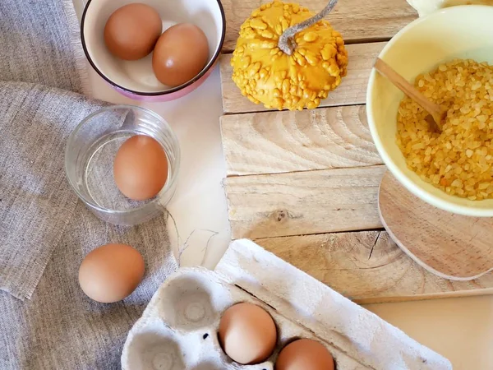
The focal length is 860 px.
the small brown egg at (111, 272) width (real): 1.8 inches
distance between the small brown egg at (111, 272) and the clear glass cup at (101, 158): 4.9 inches
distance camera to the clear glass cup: 30.3 inches
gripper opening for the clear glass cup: 4.0 inches
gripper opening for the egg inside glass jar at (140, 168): 1.8 inches
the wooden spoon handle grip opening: 0.3 inches
